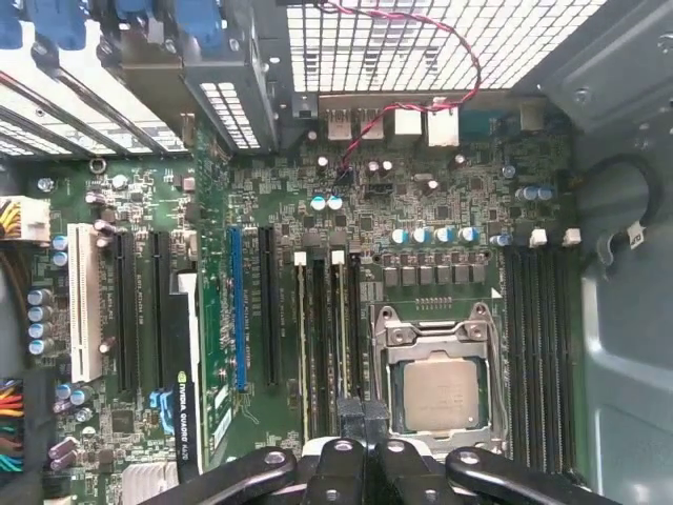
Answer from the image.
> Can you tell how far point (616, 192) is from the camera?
about 0.220 m
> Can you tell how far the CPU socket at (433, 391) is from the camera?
about 0.238 m
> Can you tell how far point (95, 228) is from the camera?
about 0.226 m
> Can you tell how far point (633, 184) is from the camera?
about 0.209 m
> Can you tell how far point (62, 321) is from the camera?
about 0.233 m
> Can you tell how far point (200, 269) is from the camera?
about 0.171 m
